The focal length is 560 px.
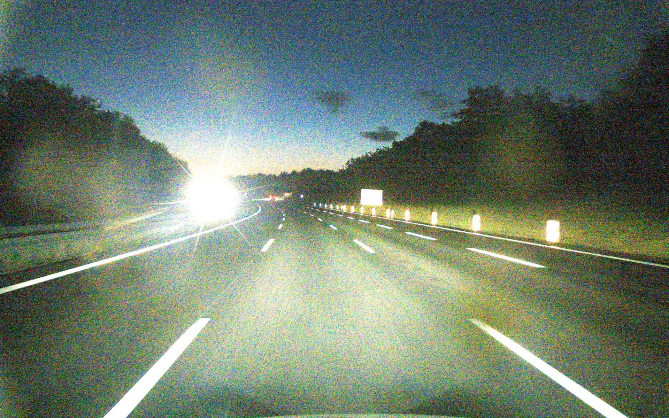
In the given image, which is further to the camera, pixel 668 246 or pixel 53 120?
pixel 53 120

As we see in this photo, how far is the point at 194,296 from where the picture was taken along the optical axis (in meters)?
9.43

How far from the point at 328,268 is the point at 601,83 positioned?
25.4 m

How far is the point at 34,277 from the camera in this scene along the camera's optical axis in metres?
11.8

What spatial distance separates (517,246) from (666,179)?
27.2 ft

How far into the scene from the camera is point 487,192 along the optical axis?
162ft

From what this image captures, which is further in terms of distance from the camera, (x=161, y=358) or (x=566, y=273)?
(x=566, y=273)

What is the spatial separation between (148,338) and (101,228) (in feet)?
53.9

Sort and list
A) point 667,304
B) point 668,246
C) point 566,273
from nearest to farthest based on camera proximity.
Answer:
point 667,304
point 566,273
point 668,246

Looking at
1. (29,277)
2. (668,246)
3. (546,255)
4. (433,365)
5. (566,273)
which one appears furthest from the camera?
(668,246)

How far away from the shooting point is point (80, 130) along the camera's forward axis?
77783mm

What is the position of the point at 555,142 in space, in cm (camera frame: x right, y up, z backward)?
(1448, 402, -3781)

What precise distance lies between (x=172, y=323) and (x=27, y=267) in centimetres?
799

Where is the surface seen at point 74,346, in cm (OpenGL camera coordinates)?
(-291, -146, -614)

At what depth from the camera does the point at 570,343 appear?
20.9ft

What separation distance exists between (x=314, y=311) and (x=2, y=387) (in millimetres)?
4270

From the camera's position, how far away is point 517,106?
53.0 m

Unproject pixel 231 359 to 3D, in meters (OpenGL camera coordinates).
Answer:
(-1.07, -1.45, -5.58)

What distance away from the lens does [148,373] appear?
5.13m

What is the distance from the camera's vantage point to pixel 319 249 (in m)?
19.5

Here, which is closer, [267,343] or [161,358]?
[161,358]

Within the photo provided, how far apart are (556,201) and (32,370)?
35537mm

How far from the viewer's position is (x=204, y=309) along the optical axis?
27.3 feet
